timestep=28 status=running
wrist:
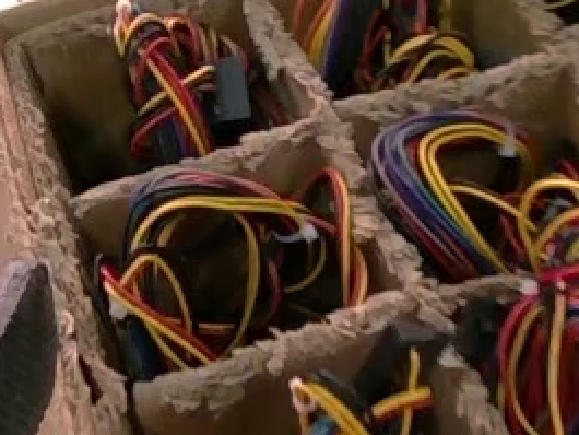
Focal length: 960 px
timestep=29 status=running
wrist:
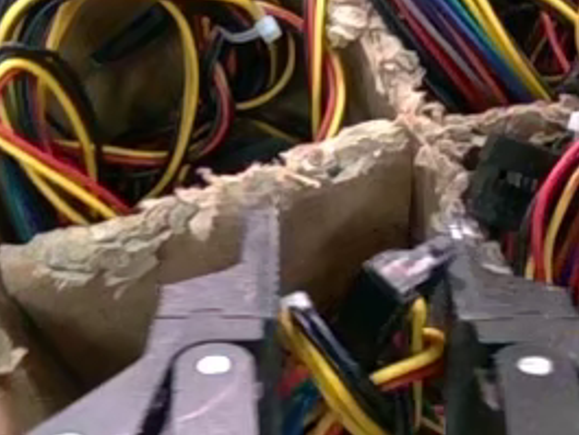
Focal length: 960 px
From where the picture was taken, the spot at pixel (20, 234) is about 20 cm away.
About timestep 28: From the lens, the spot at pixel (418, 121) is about 31 cm away.
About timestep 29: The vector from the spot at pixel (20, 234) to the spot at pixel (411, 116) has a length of 8 cm.
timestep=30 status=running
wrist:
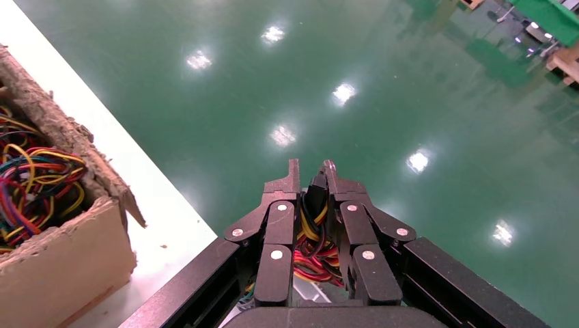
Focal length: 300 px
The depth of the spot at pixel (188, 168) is 150 cm.
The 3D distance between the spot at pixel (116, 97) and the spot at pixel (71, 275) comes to 151 cm.
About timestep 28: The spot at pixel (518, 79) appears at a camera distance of 33 cm.
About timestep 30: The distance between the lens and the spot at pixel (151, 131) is 152 cm.
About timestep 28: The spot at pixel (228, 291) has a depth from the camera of 33 cm.
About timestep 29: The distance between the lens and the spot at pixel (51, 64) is 19 cm.
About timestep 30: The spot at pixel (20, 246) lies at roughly 24 cm from the camera.
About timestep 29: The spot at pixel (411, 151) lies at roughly 19 cm from the camera.
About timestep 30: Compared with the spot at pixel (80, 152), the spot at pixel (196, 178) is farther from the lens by 122 cm.
